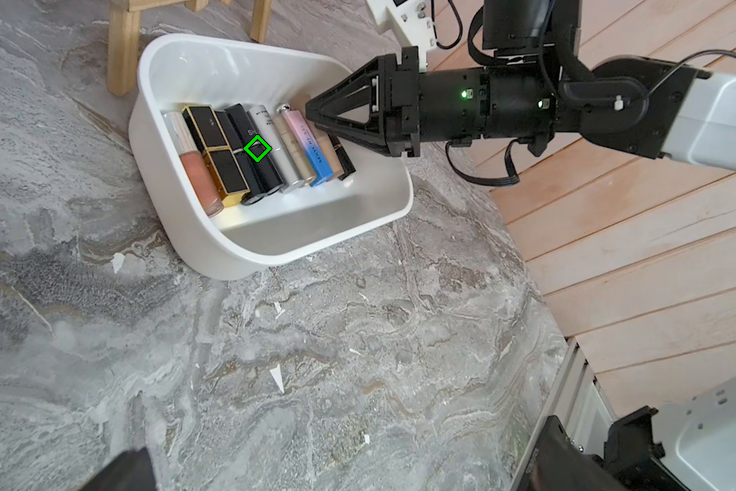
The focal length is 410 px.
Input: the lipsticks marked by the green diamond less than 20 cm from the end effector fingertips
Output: No
